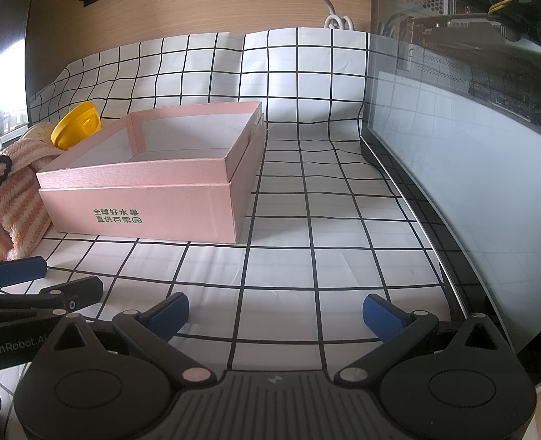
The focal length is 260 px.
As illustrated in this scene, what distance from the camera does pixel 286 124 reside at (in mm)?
406

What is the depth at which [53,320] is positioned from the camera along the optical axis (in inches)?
2.81

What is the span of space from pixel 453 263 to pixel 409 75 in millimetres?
183

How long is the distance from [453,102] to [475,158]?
0.163ft

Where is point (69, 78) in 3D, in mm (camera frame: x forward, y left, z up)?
(382, 403, 300)

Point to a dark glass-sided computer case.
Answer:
(468, 153)

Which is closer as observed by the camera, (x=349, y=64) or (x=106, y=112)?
(x=349, y=64)

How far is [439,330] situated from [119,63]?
554mm

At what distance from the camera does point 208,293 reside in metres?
0.18

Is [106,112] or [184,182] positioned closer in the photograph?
[184,182]

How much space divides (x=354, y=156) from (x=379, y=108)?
81mm

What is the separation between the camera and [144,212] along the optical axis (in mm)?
212

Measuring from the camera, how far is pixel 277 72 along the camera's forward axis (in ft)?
1.21

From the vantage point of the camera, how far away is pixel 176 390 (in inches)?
2.00

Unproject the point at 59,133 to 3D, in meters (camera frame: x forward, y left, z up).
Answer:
(0.279, 0.291, 0.129)

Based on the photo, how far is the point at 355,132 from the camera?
1.318 feet

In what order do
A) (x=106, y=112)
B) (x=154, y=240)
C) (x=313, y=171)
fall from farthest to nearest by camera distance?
(x=106, y=112) → (x=313, y=171) → (x=154, y=240)

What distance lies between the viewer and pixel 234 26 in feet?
1.14
